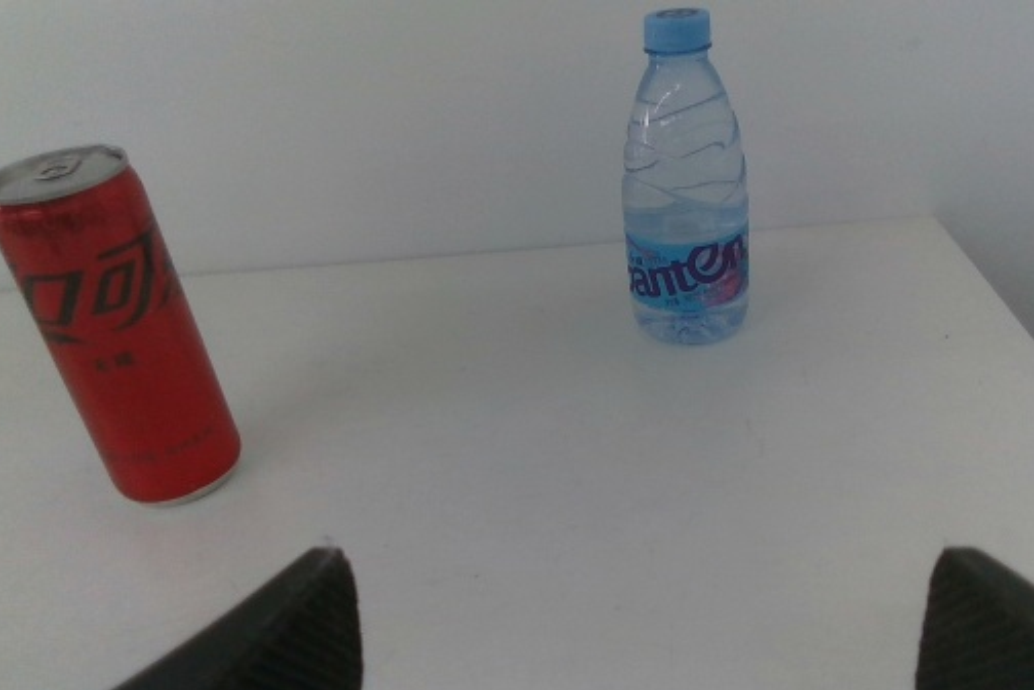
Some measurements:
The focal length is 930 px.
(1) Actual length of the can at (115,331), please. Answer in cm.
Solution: 15.3
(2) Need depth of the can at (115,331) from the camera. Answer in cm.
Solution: 36.7
